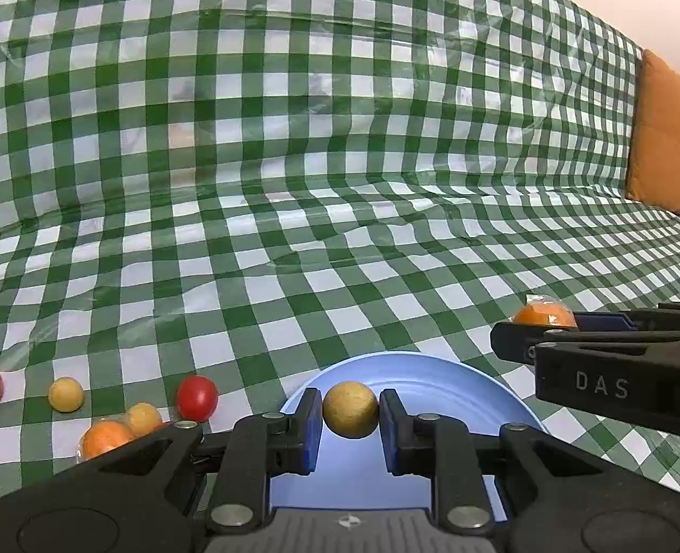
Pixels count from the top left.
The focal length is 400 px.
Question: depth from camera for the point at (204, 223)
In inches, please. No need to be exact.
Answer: approx. 18 inches

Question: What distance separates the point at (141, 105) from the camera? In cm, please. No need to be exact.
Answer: approx. 42 centimetres

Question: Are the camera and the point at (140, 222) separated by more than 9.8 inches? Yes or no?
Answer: yes

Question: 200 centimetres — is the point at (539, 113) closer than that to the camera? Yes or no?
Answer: yes

